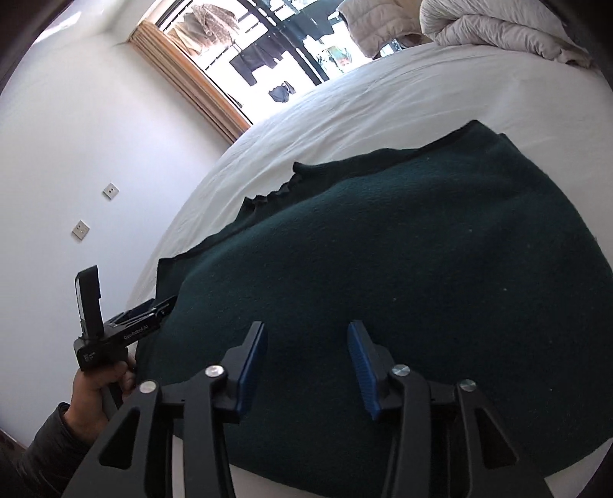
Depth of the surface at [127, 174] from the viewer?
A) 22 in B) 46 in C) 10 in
B)
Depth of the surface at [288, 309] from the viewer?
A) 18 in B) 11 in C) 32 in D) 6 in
D)
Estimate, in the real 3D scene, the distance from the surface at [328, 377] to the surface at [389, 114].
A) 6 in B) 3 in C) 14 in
C)
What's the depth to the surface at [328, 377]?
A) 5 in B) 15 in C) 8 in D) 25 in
A)
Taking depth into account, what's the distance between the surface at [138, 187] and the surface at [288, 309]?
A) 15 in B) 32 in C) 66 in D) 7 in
C)
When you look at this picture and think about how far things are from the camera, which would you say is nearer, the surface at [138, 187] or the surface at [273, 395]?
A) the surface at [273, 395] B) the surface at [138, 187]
A)
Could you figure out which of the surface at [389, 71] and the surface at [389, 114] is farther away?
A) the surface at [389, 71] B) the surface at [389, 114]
A)
